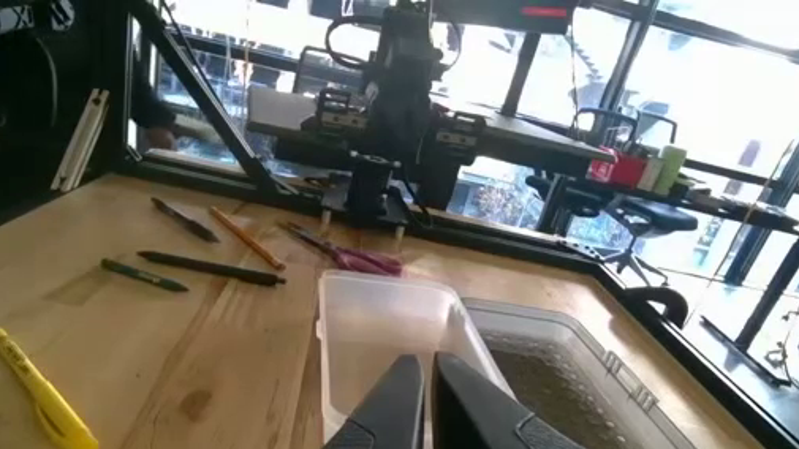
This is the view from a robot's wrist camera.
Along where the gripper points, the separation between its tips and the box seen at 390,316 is 36.8 centimetres.
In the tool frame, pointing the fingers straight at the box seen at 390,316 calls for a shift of 1.0 centimetres to the right and 14.9 centimetres down.
